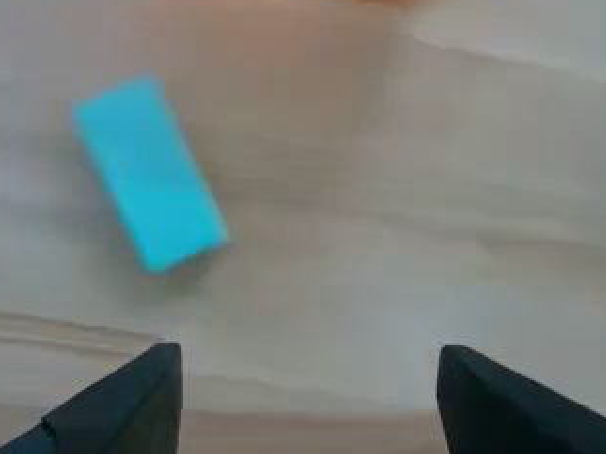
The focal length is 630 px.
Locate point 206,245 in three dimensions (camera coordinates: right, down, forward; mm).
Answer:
(-32, 6, 207)

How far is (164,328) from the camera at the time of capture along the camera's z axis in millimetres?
221

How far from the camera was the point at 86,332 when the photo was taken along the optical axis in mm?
216

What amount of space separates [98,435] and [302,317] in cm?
16.3

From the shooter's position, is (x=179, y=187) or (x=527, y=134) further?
(x=527, y=134)

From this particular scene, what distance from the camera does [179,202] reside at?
20.5 cm

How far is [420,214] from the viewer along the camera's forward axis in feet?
0.780

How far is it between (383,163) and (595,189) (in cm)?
8.5

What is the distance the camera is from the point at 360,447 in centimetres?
23.6

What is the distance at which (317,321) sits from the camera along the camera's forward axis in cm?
23.2

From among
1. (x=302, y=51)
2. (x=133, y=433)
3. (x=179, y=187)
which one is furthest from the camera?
(x=302, y=51)

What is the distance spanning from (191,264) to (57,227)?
0.048 meters

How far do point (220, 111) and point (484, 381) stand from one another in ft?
0.517

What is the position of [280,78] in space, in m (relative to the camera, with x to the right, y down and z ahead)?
(-0.008, -0.052, 0.227)

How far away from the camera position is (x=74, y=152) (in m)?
0.214

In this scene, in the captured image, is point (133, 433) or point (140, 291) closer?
point (133, 433)

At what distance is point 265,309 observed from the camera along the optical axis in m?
0.228

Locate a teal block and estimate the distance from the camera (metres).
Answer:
(146,173), 0.203 metres
